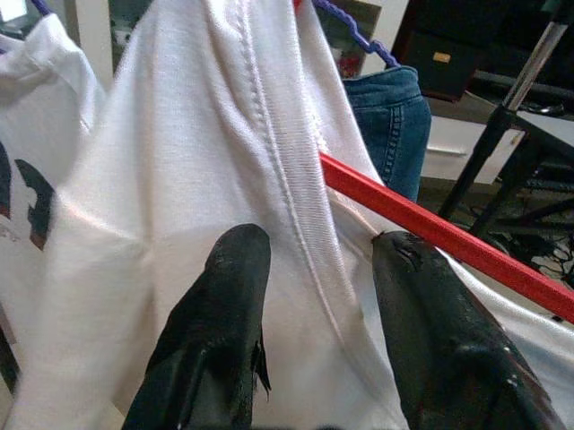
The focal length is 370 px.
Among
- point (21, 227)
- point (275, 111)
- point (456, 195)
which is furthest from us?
point (456, 195)

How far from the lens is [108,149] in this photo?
0.117m

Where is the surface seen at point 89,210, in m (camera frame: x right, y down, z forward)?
(-0.066, -0.003, 0.123)

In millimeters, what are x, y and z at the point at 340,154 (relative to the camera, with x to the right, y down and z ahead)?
(16, -19, 110)

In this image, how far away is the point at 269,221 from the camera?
0.102 meters

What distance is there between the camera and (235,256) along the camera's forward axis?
0.085 metres

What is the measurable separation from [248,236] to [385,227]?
3.6 cm

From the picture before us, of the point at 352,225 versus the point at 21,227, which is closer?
the point at 352,225

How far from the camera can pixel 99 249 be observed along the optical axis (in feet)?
0.423

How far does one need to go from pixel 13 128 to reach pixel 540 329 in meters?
0.404

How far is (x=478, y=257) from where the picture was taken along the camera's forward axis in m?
0.092

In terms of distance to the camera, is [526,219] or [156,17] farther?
[526,219]

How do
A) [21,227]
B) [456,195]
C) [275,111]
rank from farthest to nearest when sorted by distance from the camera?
[456,195] > [21,227] > [275,111]

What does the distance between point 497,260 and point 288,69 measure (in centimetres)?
7.1

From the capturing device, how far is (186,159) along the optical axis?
106 millimetres

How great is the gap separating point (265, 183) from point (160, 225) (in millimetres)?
40

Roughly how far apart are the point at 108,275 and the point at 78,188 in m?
0.035

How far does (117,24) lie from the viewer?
2.656 ft

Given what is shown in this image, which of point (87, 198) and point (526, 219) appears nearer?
point (87, 198)

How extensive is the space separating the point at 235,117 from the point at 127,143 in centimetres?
4.1

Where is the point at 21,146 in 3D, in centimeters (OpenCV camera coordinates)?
(-24.2, -6.6, 33.5)

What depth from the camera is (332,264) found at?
0.100 meters

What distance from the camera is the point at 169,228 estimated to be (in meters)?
0.115
